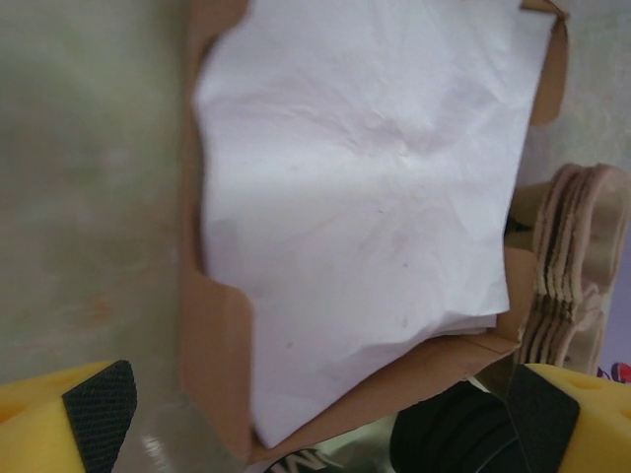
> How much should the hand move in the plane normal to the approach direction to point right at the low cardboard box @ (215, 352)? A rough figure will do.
Left 4 centimeters and down 3 centimeters
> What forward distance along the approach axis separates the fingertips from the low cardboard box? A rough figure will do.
Around 3 centimeters
